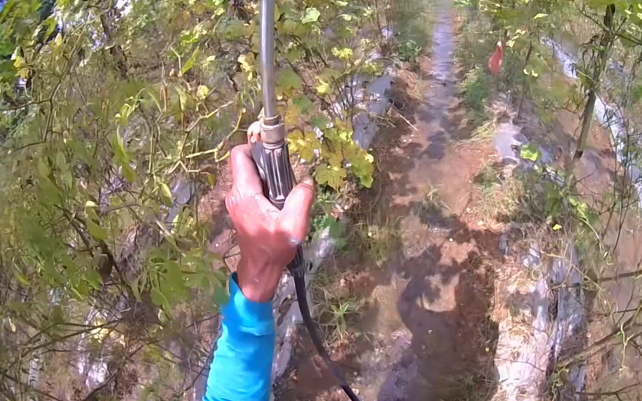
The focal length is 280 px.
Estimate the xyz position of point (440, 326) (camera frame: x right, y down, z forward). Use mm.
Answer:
(565, 613, 1169)

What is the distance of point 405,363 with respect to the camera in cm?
110.8

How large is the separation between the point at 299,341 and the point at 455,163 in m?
1.560

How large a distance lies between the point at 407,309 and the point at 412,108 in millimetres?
1883

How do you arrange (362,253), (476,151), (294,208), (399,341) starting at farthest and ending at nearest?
(476,151)
(362,253)
(399,341)
(294,208)

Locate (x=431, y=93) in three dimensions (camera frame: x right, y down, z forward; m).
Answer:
(1.118, -1.154, 2.626)

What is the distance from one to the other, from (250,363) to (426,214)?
1.522 meters

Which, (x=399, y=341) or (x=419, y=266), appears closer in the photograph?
(x=399, y=341)

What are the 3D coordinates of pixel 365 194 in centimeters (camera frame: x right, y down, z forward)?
(25.8, -3.9, 164.2)

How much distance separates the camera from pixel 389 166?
191.4 centimetres

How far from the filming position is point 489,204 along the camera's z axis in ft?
4.622

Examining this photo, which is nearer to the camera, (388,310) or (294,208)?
(294,208)

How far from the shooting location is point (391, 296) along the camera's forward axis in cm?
137.5

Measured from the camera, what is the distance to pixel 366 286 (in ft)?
4.590

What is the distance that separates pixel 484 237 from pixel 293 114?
3.800ft

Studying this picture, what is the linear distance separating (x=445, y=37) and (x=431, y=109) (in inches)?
105.06

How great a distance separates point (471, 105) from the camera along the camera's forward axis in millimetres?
2097

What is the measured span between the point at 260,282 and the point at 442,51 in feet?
13.588

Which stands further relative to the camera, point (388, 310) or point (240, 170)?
point (388, 310)

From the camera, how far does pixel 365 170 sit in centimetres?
140.6

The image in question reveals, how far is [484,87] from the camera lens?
204.1 cm

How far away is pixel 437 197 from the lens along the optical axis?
64.97 inches

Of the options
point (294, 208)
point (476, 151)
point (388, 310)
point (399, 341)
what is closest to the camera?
point (294, 208)
